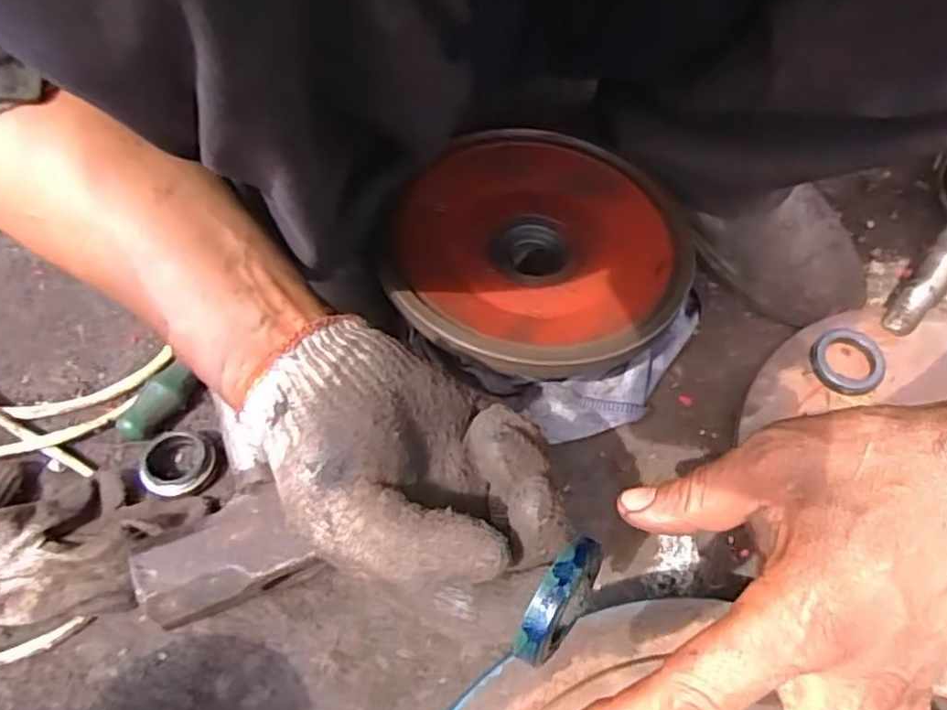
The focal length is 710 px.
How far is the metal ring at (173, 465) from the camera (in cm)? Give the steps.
Edges: (138, 465), (219, 465)
True size: about 4.9 cm
Apparent size = 219 - 138 = 81 px
Depth = focal length * true size / apparent size = 710 * 4.9 / 81 = 43.0 cm
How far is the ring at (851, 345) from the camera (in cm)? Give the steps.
Edges: (809, 362), (885, 362)
True size: about 4.8 cm
Apparent size = 885 - 809 = 76 px
Depth = focal length * true size / apparent size = 710 * 4.8 / 76 = 44.8 cm
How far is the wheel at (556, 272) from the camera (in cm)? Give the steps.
Edges: (382, 256), (694, 256)
True size: about 20.6 cm
Apparent size = 694 - 382 = 312 px
Depth = focal length * true size / apparent size = 710 * 20.6 / 312 = 46.9 cm
